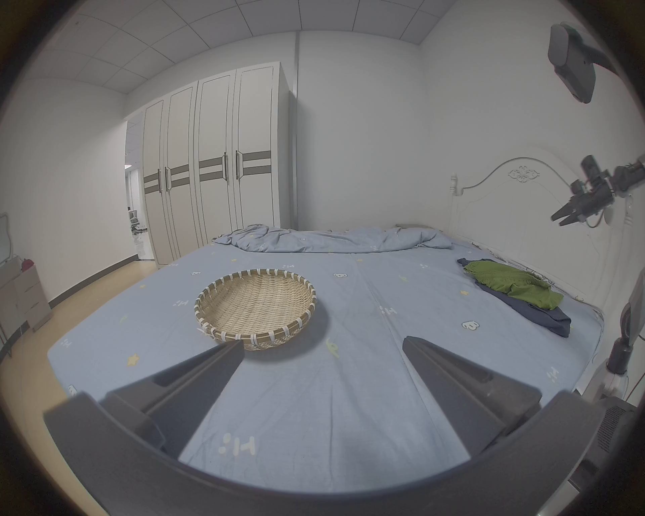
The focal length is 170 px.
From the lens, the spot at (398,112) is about five feet away.
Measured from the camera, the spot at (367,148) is five feet away.
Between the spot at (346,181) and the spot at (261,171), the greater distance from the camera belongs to the spot at (346,181).
